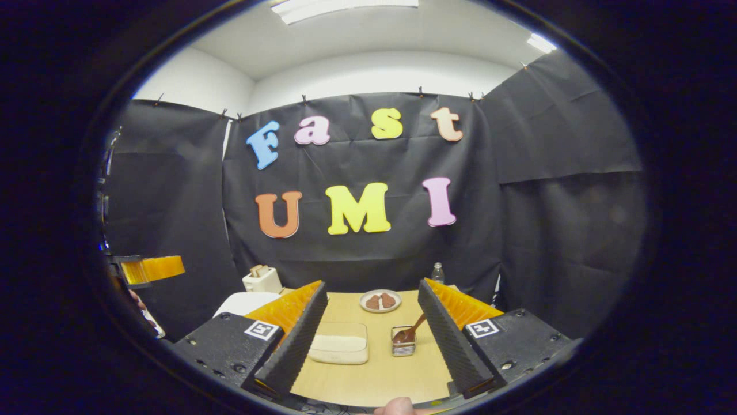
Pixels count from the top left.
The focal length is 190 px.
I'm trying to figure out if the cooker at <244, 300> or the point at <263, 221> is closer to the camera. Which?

the cooker at <244, 300>

